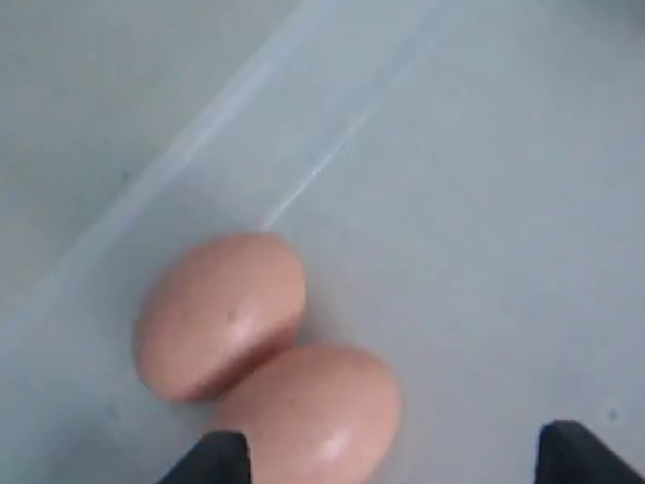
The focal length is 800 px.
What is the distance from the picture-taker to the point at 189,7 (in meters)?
0.322

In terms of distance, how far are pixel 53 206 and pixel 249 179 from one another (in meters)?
0.077

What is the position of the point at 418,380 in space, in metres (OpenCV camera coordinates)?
(0.029, 0.042, 0.244)

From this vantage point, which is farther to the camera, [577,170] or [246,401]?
[577,170]

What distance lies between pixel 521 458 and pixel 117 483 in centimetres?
12.9

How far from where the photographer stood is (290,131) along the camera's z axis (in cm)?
28.8

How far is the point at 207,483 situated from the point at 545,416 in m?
0.154

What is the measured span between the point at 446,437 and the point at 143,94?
0.173 m

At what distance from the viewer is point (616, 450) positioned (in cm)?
22.0

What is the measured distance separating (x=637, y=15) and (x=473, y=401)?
0.138m

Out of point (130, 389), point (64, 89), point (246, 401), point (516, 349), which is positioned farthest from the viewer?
point (64, 89)

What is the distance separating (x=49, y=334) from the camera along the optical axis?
290 mm

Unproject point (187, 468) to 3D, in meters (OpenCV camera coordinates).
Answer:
(-0.017, 0.029, 0.103)

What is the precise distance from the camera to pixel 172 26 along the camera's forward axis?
1.052ft

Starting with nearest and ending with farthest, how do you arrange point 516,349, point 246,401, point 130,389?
point 246,401, point 516,349, point 130,389

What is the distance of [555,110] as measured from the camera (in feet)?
0.851

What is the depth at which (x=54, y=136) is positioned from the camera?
0.319 metres

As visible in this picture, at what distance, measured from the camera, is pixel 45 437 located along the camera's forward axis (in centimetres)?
27.7

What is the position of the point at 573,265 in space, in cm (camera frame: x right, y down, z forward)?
(7.6, 0.7, 24.0)

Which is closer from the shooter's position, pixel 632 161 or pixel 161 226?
pixel 632 161

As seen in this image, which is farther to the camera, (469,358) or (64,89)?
(64,89)

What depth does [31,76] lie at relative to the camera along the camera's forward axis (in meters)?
0.333

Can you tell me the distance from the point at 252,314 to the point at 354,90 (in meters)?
0.101
